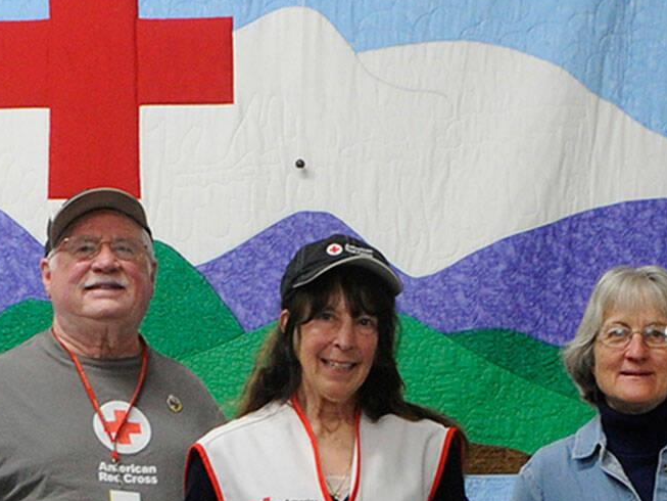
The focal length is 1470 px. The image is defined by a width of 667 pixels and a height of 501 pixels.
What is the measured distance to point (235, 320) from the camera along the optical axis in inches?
139

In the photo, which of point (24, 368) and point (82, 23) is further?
point (82, 23)

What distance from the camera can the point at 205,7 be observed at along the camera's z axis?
12.0 ft

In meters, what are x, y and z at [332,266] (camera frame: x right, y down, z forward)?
(0.00, 0.02, 1.95)

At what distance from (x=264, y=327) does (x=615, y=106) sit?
1.02 meters

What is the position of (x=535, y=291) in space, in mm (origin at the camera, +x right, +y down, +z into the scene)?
(485, 99, 3536)

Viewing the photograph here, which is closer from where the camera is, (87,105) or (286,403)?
(286,403)

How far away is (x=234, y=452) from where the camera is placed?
1.96 m

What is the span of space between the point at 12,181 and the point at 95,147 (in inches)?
8.6

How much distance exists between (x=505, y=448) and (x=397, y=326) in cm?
147

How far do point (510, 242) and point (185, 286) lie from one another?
0.79 meters

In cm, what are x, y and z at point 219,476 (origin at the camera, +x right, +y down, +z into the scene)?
(-15, 30, 194)

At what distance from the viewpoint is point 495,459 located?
3.46 meters

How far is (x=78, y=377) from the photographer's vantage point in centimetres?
219

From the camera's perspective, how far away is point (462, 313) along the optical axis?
3.53m

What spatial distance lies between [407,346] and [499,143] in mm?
548

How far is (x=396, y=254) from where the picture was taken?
3563 millimetres

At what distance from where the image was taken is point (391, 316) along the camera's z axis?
6.66 ft

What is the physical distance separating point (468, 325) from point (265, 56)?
83 cm

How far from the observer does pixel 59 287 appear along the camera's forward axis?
7.35 ft

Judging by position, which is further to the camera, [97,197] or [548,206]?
[548,206]
